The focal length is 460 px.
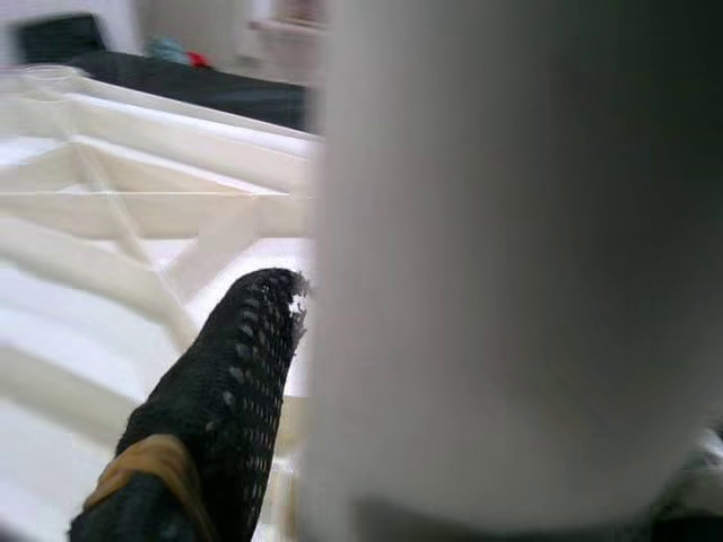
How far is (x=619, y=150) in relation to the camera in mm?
47

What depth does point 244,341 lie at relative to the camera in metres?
0.069

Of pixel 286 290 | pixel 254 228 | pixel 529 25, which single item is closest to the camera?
pixel 529 25

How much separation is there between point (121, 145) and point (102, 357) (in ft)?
0.731

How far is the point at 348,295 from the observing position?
0.062 m

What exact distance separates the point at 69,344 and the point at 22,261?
0.070m

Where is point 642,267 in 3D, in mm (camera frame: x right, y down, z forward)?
(31, 0, 51)

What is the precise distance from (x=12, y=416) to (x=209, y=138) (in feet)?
0.840

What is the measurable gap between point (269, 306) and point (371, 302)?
2.7 centimetres

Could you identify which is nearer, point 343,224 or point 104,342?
point 343,224

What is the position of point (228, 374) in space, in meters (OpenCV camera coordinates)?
(-0.019, 0.016, 0.064)

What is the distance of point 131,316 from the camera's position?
0.215 meters

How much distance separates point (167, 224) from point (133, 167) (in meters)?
0.081

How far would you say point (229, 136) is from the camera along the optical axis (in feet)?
1.230

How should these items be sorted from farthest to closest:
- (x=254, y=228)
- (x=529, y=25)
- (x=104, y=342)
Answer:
(x=254, y=228) → (x=104, y=342) → (x=529, y=25)

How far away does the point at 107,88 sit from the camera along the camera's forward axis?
422mm

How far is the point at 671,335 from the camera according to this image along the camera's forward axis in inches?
2.13

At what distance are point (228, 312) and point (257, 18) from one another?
3.751ft

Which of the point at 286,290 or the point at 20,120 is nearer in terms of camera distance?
the point at 286,290

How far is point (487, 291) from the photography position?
54 mm

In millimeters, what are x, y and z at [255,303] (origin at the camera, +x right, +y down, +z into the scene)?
(-19, 7, 79)

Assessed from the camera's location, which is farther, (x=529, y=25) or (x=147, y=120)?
(x=147, y=120)

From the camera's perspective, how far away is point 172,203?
289 mm
